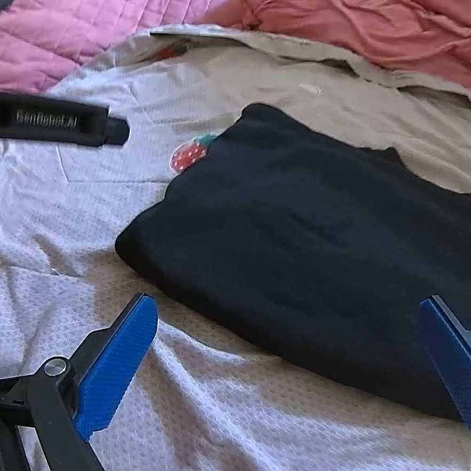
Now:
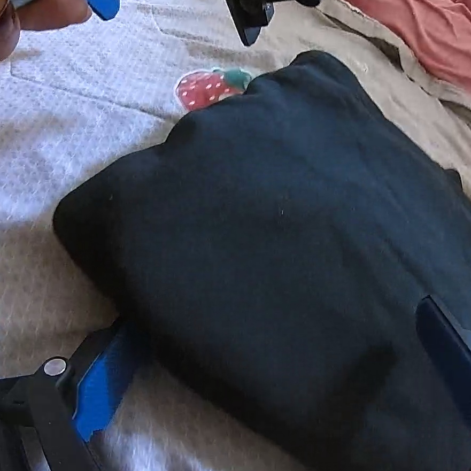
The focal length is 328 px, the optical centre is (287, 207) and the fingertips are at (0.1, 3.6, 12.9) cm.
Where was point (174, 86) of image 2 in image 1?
[169, 160]
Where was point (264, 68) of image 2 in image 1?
[226, 126]
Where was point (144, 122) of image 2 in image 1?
[154, 187]
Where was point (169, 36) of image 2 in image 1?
[160, 124]
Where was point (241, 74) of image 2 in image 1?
[210, 136]
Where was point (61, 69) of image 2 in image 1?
[98, 170]
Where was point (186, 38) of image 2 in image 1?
[172, 122]
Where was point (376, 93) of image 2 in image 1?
[322, 110]
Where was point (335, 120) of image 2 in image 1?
[267, 150]
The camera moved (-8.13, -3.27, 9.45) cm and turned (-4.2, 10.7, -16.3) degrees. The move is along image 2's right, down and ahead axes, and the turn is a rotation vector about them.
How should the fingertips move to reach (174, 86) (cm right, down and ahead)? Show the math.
In image 1: (169, 160)
Lens distortion: large, but it mostly cancels out here
With the camera's turn undone = (169, 160) rotated by (4.2, -10.7, 16.3) degrees = (116, 86)
Disparity in x = 116 - 174 = -58 px
Pixels from centre = 116 - 287 = -171 px
Depth = (focal length × move right - pixels from centre × move ahead) / disparity = (328 × (-8.13) - (-171) × 9.45) / (-58) = (-2666.64 - (-1615.95)) / (-58) = -1050.69 / (-58) = 18.1 cm
Right of the camera ≈ -6.9 cm
Down from the camera ≈ -7.4 cm
Offset = (right, down, depth) - fingertips = (-6.9, -7.4, 18.1) - (0.1, 3.6, 12.9) = (-7.0, -11.0, 5.2) cm
Between the fingers? no
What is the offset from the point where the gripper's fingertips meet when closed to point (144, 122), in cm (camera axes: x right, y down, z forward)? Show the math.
In image 1: (154, 187)
Lens distortion: large, but it mostly cancels out here
With the camera's turn undone = (154, 187) rotated by (4.2, -10.7, 16.3) degrees = (91, 110)
Disparity in x = 91 - 144 = -53 px
Pixels from centre = 91 - 287 = -196 px
Depth = (focal length × move right - pixels from centre × move ahead) / disparity = (328 × (-8.13) - (-196) × 9.45) / (-53) = (-2666.64 - (-1852.2)) / (-53) = -814.44 / (-53) = 15.4 cm
Right of the camera ≈ -7.5 cm
Down from the camera ≈ -4.5 cm
Offset = (right, down, depth) - fingertips = (-7.5, -4.5, 15.4) - (0.1, 3.6, 12.9) = (-7.6, -8.1, 2.5) cm
Between the fingers? no
